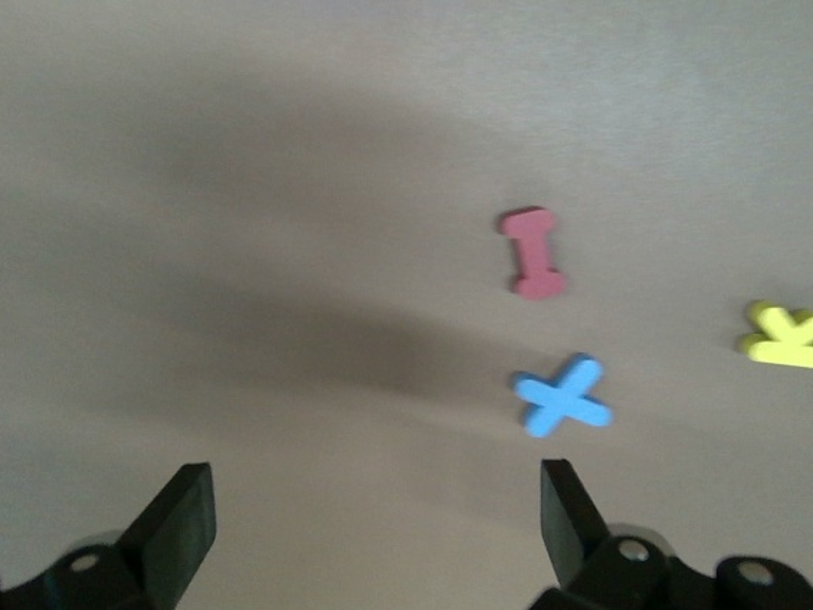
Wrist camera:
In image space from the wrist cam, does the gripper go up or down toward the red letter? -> Up.
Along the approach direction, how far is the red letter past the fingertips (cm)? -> 3.7 centimetres.
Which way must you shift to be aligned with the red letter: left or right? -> Right.
